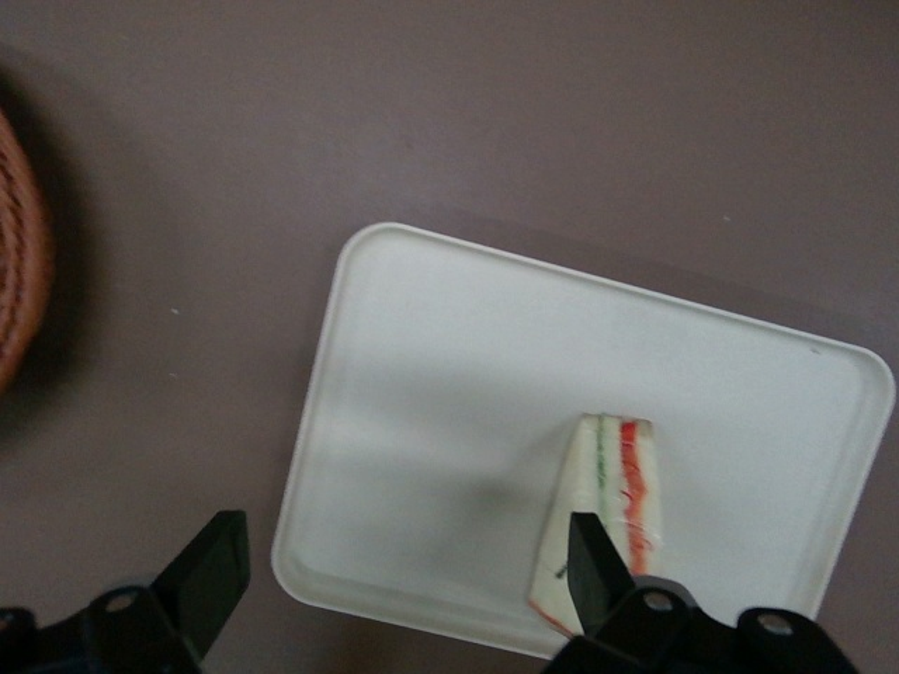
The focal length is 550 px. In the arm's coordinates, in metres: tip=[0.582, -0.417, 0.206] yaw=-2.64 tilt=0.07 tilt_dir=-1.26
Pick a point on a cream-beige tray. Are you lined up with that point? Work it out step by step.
Cream-beige tray: at (436, 393)
Spot straight below the gripper: (429, 393)
Gap right in the image ~ 0.004 m
Gap up in the image ~ -0.001 m
Image right, in the arm's axes = (cos(yaw), sin(yaw)) = (cos(-2.64), sin(-2.64)) = (-0.877, -0.481)
Image up, in the arm's axes = (-sin(yaw), cos(yaw)) = (0.481, -0.877)
Move = gap right * image right + gap up * image up = 0.004 * (-0.877, -0.481) + (-0.001) * (0.481, -0.877) = (-0.004, -0.001) m
Goal = tip + move = (0.582, -0.417) + (-0.004, -0.001) = (0.578, -0.418) m
Length of the move = sqrt((-0.004)**2 + (-0.001)**2) = 0.004 m
Lined up (within 0.02 m)? 0.004 < 0.02, so yes
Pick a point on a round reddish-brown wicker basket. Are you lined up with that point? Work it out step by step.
Round reddish-brown wicker basket: at (18, 254)
Spot straight below the gripper: (429, 393)
Gap right in the image ~ -0.227 m
Gap up in the image ~ 0.093 m
Image right, in the arm's axes = (cos(yaw), sin(yaw)) = (cos(-2.64), sin(-2.64)) = (-0.877, -0.481)
Image up, in the arm's axes = (-sin(yaw), cos(yaw)) = (0.481, -0.877)
Move = gap right * image right + gap up * image up = -0.227 * (-0.877, -0.481) + 0.093 * (0.481, -0.877) = (0.244, 0.028) m
Goal = tip + move = (0.582, -0.417) + (0.244, 0.028) = (0.826, -0.389) m
Length of the move = sqrt(0.244**2 + 0.028**2) = 0.246 m
Lined up (within 0.02 m)? 0.246 >= 0.02, so no
